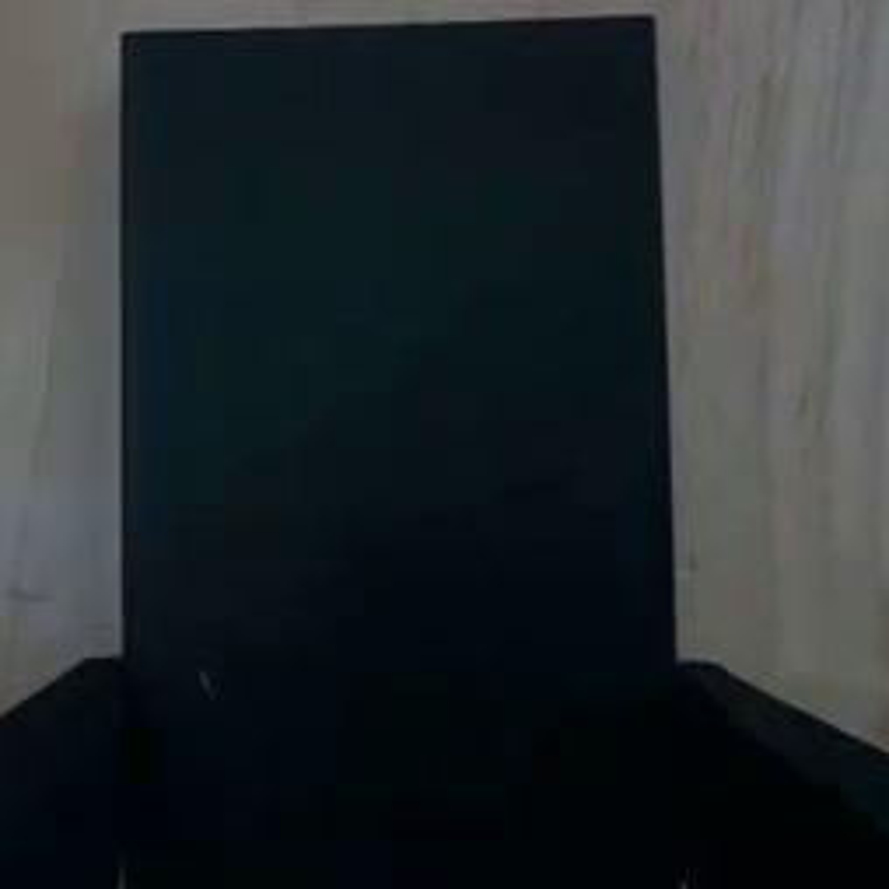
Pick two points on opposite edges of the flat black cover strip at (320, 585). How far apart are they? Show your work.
Real size: about 4.6 cm
Edge pixels: (123, 587), (673, 582)
Size in the image = sqrt((673 - 123)^2 + (587 - 582)^2) = 550 px
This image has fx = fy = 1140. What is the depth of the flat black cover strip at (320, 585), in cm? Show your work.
Distance from the camera = focal length * real size / size in the image = 1140 * 4.6 / 550 = 9.5 cm
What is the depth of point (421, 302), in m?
0.095
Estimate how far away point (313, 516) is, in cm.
9.5
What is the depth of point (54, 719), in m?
0.092
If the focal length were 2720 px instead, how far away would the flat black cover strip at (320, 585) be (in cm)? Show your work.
Distance from the camera = focal length * real size / size in the image = 2720 * 4.6 / 550 = 22.7 cm
